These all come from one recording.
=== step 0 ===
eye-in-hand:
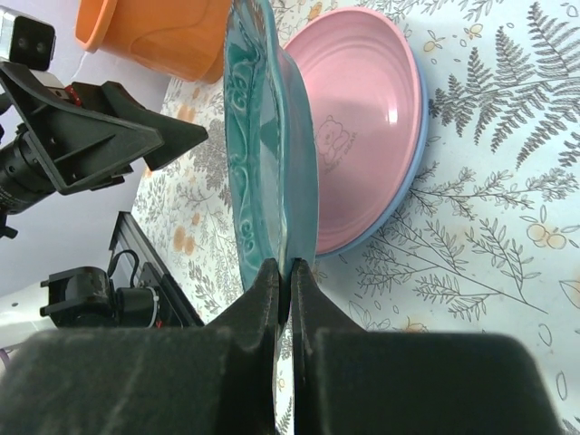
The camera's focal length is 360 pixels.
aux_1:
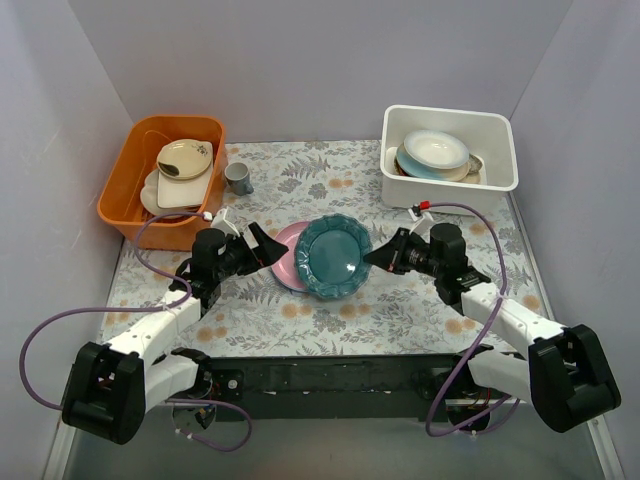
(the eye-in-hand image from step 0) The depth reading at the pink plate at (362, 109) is 11 inches.
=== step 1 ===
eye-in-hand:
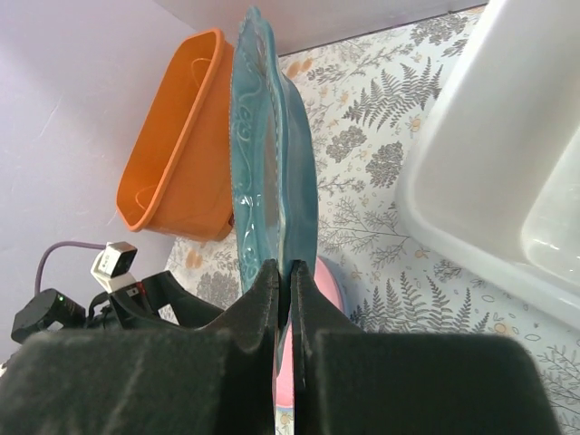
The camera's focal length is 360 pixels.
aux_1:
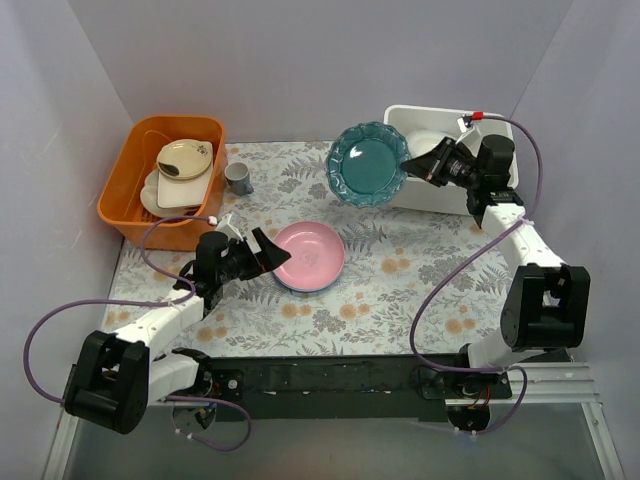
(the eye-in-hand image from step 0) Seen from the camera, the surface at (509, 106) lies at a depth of 9 inches.
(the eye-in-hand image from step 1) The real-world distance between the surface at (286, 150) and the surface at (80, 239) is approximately 32 inches.
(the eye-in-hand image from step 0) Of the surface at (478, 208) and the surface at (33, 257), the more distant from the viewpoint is the surface at (33, 257).
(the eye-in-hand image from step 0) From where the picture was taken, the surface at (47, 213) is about 27 inches away.
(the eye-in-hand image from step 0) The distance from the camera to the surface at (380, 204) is 10 inches.
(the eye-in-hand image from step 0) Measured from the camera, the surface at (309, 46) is 13 inches away.
